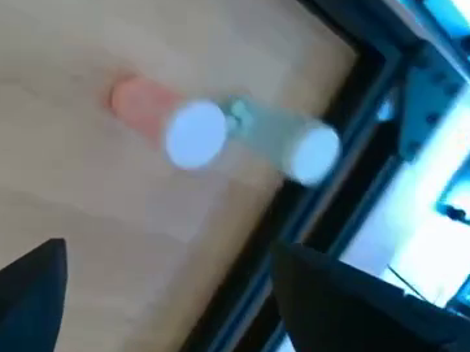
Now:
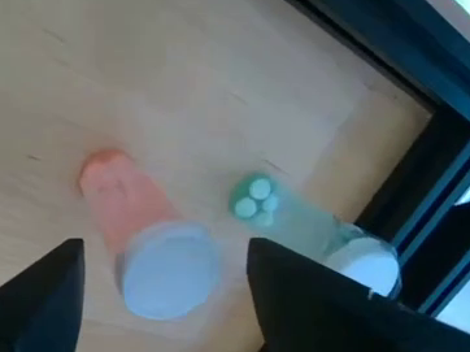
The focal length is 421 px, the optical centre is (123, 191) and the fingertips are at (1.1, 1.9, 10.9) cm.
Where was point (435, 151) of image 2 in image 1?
[361, 81]
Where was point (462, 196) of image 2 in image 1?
[381, 115]
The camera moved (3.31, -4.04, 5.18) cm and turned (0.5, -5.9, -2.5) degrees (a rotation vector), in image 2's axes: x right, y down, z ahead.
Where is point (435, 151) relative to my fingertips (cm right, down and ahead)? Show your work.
In image 1: (361, 81)
Lens distortion: small
With the camera's turn undone = (361, 81) rotated by (-0.5, 5.9, 2.5) degrees = (426, 90)
Disparity in y = 90 - 151 = -61 px
Pixels from centre = 90 - 191 = -101 px
Depth = (focal length × move down - pixels from centre × move ahead) / disparity = (421 × (-4.04) - (-101) × 5.18) / (-61) = (-1700.84 - (-523.18)) / (-61) = -1177.66 / (-61) = 19.3 cm
Right of the camera ≈ 14.5 cm
Down from the camera ≈ -1.9 cm
Offset = (right, down, depth) - fingertips = (14.5, -1.9, 19.3) - (1.1, 1.9, 10.9) = (13.4, -3.8, 8.4) cm
Between the fingers? no
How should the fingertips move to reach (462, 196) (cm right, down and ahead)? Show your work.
In image 1: (381, 115)
Lens distortion: small
With the camera's turn undone = (381, 115) rotated by (-0.5, 5.9, 2.5) degrees = (448, 126)
Disparity in y = 126 - 196 = -70 px
Pixels from centre = 126 - 191 = -65 px
Depth = (focal length × move down - pixels from centre × move ahead) / disparity = (421 × (-4.04) - (-65) × 5.18) / (-70) = (-1700.84 - (-336.7)) / (-70) = -1364.14 / (-70) = 19.5 cm
Right of the camera ≈ 16.0 cm
Down from the camera ≈ 0.2 cm
Offset = (right, down, depth) - fingertips = (16.0, 0.2, 19.5) - (1.1, 1.9, 10.9) = (14.9, -1.7, 8.6) cm
Between the fingers? no
